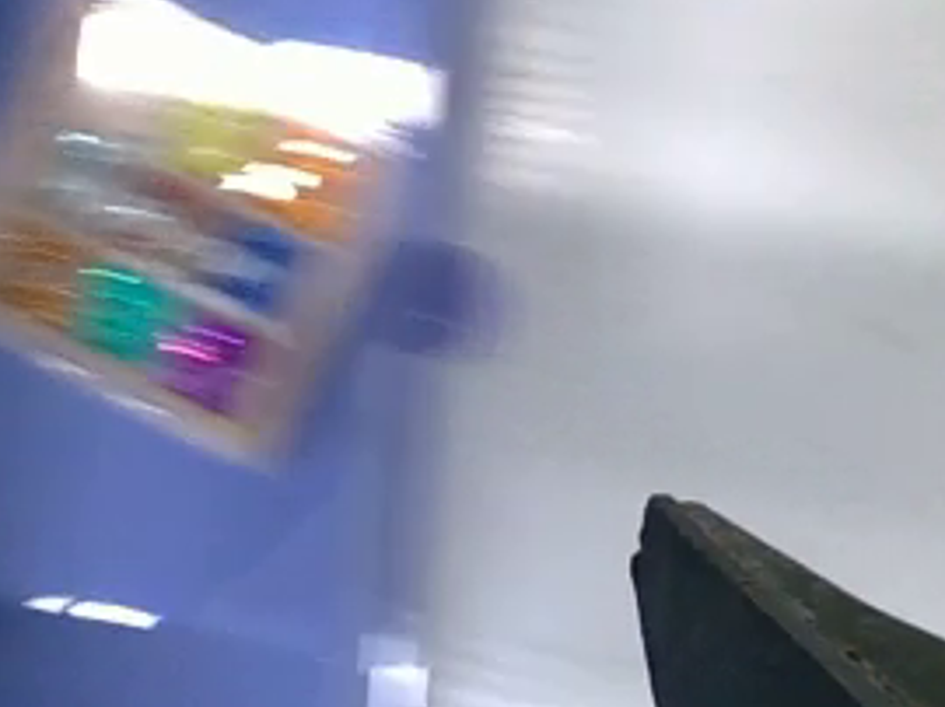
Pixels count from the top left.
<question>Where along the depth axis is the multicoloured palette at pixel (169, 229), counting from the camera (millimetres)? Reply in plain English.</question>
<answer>It's about 267 millimetres away.</answer>
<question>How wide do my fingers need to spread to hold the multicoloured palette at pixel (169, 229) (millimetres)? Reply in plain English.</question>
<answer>Best guess: 76 millimetres.</answer>
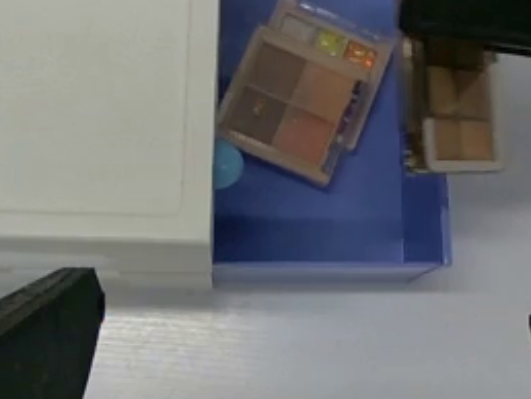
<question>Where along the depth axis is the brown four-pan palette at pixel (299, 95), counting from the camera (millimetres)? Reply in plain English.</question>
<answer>It's about 429 millimetres away.</answer>
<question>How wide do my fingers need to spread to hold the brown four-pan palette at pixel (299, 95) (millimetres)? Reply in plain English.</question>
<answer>Best guess: 75 millimetres.</answer>
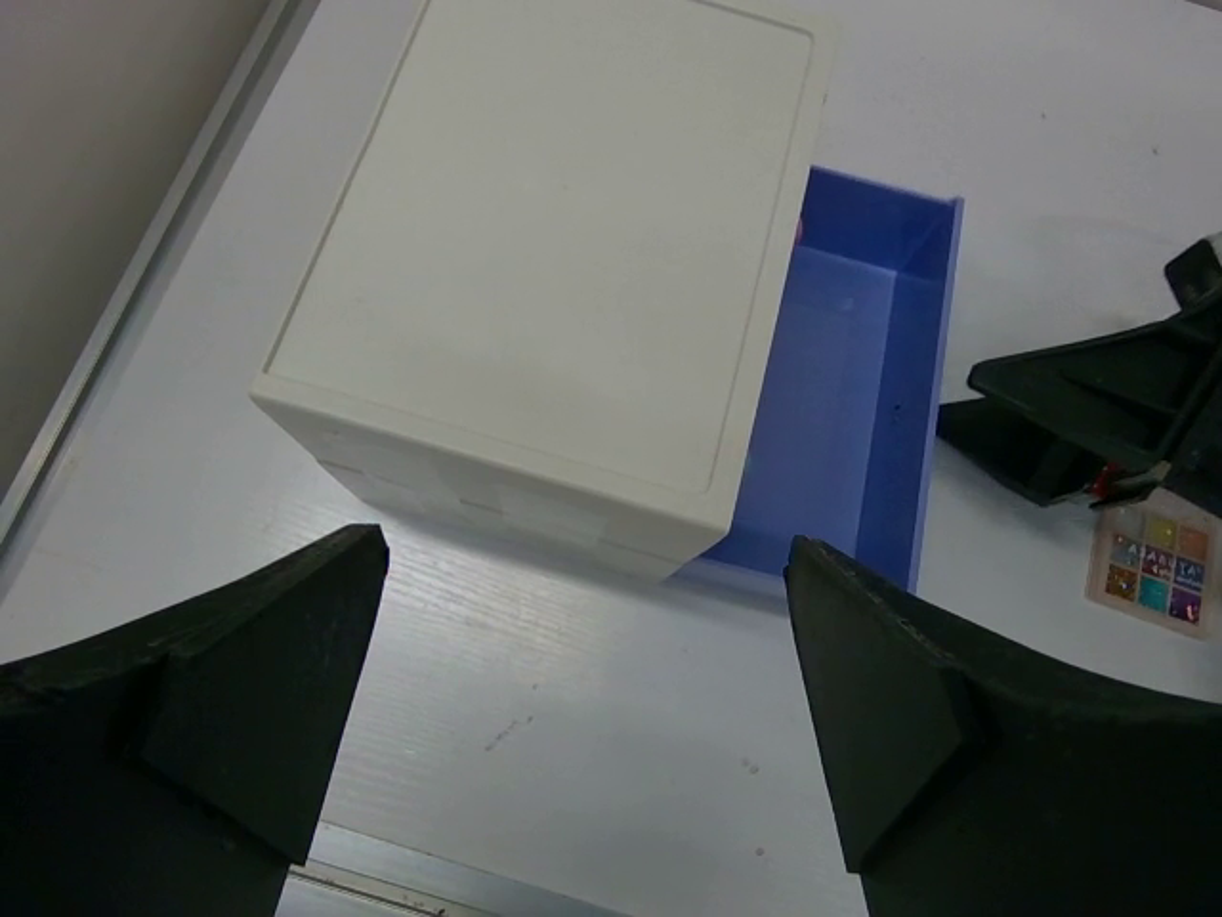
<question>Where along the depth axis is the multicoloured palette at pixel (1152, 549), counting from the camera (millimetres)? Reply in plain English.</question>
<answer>It's about 432 millimetres away.</answer>
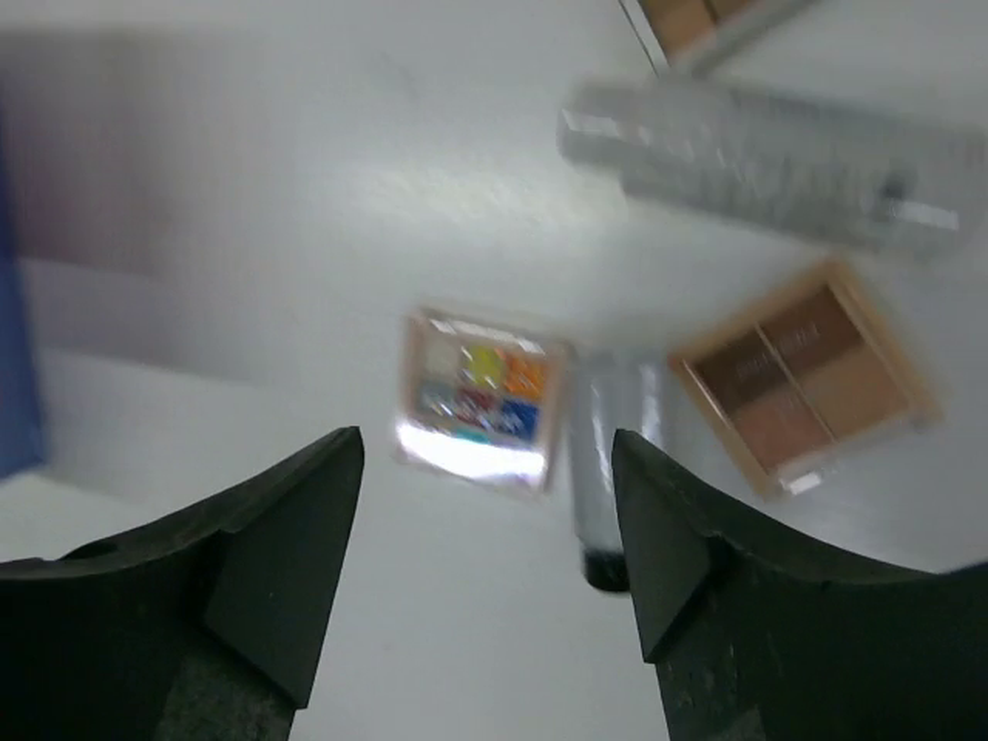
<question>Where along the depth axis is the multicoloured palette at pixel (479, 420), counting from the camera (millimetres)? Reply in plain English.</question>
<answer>It's about 266 millimetres away.</answer>
